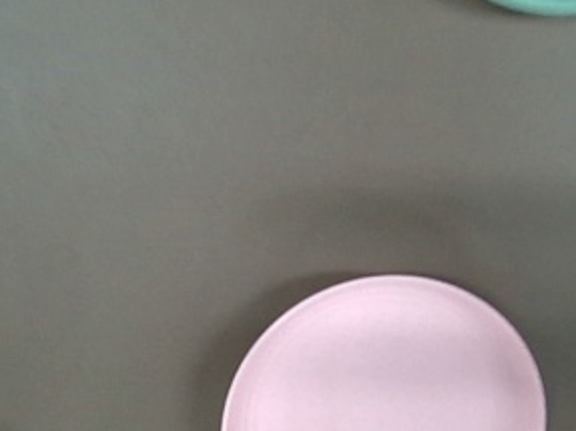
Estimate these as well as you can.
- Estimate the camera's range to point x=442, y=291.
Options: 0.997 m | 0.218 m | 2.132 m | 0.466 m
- 0.466 m
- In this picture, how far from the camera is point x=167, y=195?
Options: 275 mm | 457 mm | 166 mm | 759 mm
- 457 mm
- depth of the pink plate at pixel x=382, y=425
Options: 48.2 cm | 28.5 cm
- 48.2 cm
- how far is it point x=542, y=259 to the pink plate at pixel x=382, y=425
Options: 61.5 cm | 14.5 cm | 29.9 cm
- 14.5 cm
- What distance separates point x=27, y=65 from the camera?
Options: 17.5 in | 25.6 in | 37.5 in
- 17.5 in
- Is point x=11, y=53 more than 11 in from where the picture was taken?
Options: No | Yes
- Yes
